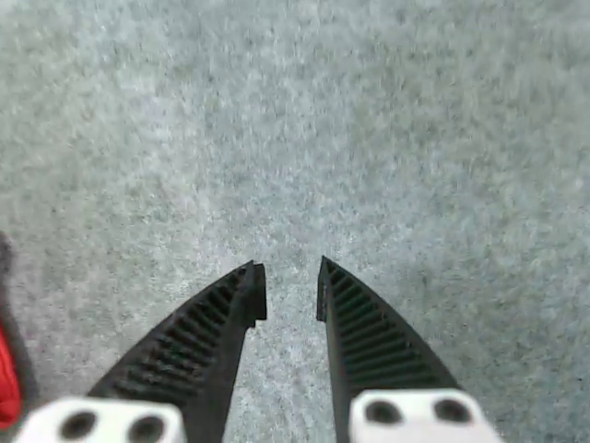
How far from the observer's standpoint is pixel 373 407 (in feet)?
0.256

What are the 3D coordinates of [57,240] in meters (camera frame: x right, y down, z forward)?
(-0.124, 0.012, 0.225)

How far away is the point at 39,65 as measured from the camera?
0.216 metres

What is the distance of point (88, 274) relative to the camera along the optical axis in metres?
0.225

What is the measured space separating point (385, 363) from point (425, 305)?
12.3 centimetres

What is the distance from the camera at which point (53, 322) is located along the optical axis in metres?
0.230

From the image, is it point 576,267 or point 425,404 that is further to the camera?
point 576,267

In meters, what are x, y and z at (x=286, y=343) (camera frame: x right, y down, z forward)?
(-0.002, 0.065, 0.215)

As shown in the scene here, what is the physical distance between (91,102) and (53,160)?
37 millimetres

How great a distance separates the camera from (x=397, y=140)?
0.656 feet

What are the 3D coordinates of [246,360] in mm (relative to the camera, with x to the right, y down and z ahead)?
(-22, 74, 217)

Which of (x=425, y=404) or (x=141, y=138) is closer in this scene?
(x=425, y=404)

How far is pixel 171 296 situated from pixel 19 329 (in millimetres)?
90

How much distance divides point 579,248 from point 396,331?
0.477 ft

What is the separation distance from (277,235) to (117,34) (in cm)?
12.8

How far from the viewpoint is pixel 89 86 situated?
0.704ft

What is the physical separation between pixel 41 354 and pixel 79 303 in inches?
1.52

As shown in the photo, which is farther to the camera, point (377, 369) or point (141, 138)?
point (141, 138)

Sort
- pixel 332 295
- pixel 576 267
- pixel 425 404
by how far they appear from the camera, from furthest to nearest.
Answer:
1. pixel 576 267
2. pixel 332 295
3. pixel 425 404

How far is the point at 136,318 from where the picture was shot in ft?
0.733

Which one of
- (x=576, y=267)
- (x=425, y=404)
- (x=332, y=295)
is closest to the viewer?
(x=425, y=404)

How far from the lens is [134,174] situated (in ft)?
0.712

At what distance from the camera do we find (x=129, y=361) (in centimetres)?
8.9
